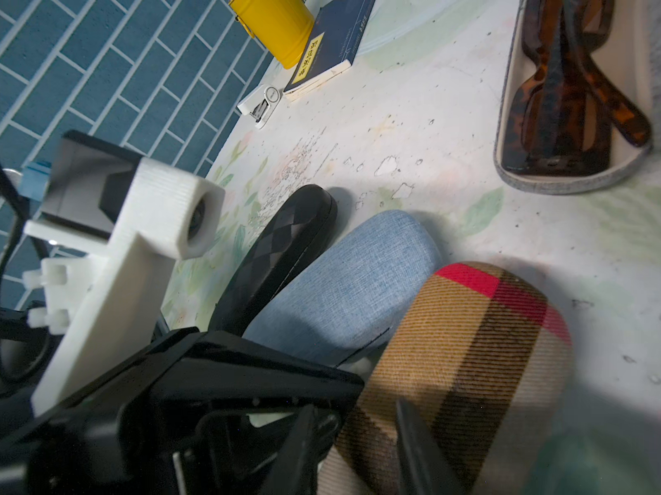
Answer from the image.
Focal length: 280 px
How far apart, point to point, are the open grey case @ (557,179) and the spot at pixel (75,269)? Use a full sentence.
From the open grey case @ (557,179) to the spot at pixel (75,269) it is 8.1 in.
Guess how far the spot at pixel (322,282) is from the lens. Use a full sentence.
From the look of it, the spot at pixel (322,282) is 6.8 in from the camera.
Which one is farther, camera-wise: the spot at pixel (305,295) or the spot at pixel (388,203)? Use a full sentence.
Ranking the spot at pixel (305,295) and the spot at pixel (388,203) by depth, the farther comes out as the spot at pixel (388,203).
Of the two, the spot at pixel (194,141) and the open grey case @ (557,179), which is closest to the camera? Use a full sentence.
In the comparison between the spot at pixel (194,141) and the open grey case @ (557,179), the closer to the camera is the open grey case @ (557,179).
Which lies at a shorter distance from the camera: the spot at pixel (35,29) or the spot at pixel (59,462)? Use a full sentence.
Measured from the camera, the closer of the spot at pixel (35,29) and the spot at pixel (59,462) is the spot at pixel (59,462).
